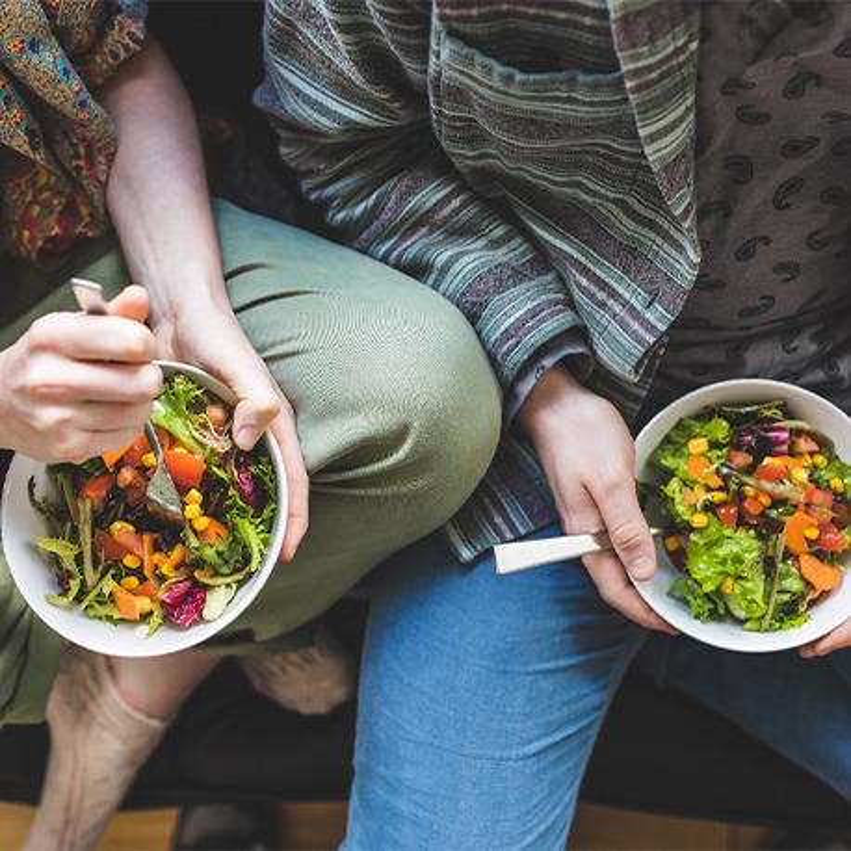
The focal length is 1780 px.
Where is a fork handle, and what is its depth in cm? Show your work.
Position in the image: (547, 550)
Edge pixels: (497, 560), (610, 541)
Apparent size = sqrt((610 - 497)**2 + (560 - 541)**2) = 115 px
True size ~ 6.8 cm
Distance from the camera = focal length * true size / apparent size = 1780 * 6.8 / 115 = 105.3 cm
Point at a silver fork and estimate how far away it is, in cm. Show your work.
Position in the image: (160, 476)
Edge pixels: (78, 277), (177, 521)
Apparent size = sqrt((177 - 78)**2 + (521 - 277)**2) = 263 px
True size ~ 14.5 cm
Distance from the camera = focal length * true size / apparent size = 1780 * 14.5 / 263 = 98.1 cm
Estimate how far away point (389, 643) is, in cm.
117.7
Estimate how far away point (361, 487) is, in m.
1.061
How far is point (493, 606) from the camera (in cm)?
114.6
